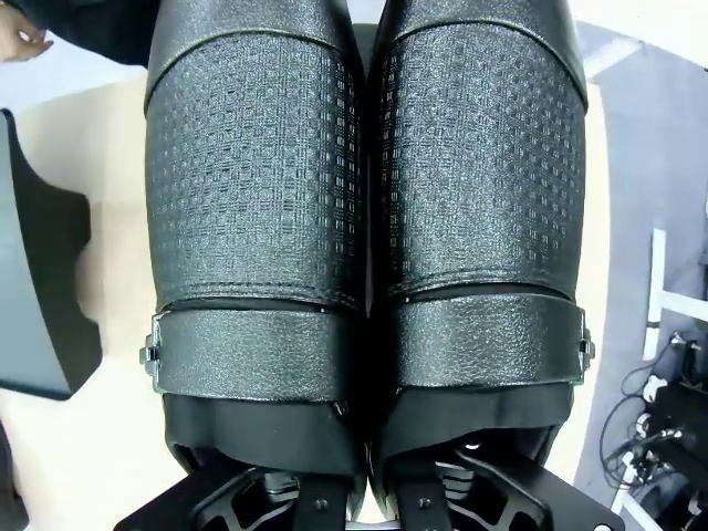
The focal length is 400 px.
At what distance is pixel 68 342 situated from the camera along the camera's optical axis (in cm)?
28.7

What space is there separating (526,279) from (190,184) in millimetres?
87

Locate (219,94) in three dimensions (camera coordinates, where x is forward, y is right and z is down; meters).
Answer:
(0.091, -0.034, -0.046)

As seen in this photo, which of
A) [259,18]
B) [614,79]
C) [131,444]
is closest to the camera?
[259,18]

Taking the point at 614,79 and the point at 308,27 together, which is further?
the point at 614,79

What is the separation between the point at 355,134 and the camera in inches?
4.14

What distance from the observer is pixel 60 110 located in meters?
0.31

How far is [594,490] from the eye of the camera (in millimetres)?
1282

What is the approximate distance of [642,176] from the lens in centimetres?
113.0

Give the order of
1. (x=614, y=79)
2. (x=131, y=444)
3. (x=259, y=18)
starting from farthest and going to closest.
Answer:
(x=614, y=79), (x=131, y=444), (x=259, y=18)

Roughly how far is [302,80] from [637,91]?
157.5cm

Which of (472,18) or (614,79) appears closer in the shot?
(472,18)

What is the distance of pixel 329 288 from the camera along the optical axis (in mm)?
99

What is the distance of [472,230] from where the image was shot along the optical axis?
0.09 m

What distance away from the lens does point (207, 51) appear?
0.09m

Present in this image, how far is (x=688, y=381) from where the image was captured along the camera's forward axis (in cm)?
109.4

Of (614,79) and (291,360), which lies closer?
(291,360)

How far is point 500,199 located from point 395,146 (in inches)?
1.21

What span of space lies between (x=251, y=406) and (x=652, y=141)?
159.5cm

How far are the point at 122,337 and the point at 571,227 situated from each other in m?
0.38

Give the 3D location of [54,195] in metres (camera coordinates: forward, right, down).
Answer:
(0.267, -0.254, -0.066)

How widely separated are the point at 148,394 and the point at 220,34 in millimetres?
354

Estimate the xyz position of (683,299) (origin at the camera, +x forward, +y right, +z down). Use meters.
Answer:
(1.024, 1.104, 0.086)
